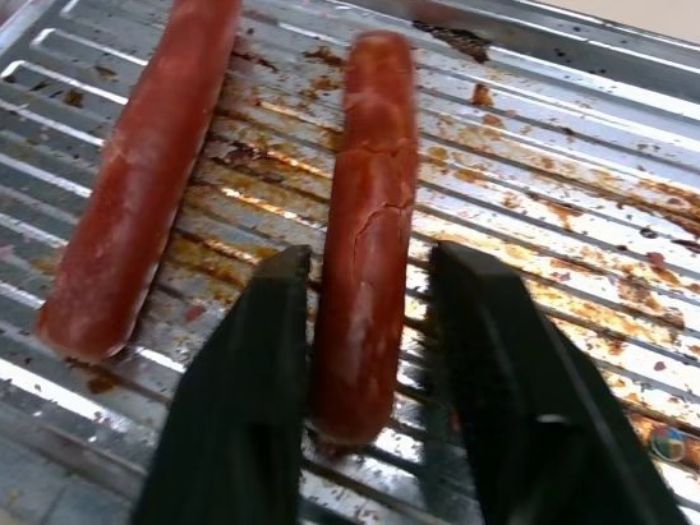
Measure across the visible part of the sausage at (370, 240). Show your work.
Actual size ≈ 1.5 cm
Opposite edges: (325, 235), (408, 245)
Size in pixels = √((408 − 325)² + (245 − 235)²) = 84 px
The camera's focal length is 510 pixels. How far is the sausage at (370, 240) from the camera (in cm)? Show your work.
Depth = focal length × actual size / size in pixels = 510 × 1.5 / 84 = 9.1 cm
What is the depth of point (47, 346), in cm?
8.8
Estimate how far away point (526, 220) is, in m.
0.111
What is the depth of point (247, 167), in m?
0.116
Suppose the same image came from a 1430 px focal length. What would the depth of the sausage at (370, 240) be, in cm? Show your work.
Depth = focal length × actual size / size in pixels = 1430 × 1.5 / 84 = 25.5 cm
